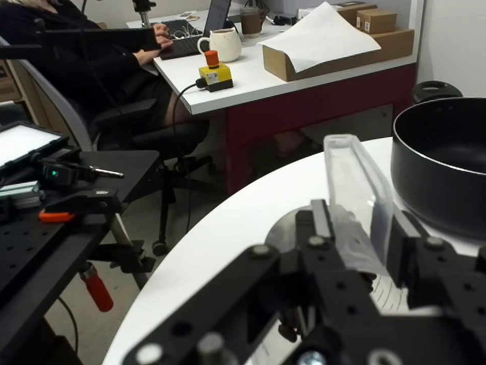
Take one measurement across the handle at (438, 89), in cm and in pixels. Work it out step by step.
Real size ≈ 7.9 cm
Edges: (411, 94), (455, 87)
Apparent size = √((455 − 411)² + (94 − 87)²) = 45 px
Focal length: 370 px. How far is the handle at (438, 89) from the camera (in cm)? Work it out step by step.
Depth = focal length × real size ÷ apparent size = 370 × 7.9 ÷ 45 = 65.0 cm
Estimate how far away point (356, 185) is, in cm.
17.6
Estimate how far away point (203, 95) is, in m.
1.01
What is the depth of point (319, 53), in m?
1.05
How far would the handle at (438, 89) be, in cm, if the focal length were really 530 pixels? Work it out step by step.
Depth = focal length × real size ÷ apparent size = 530 × 7.9 ÷ 45 = 93.0 cm
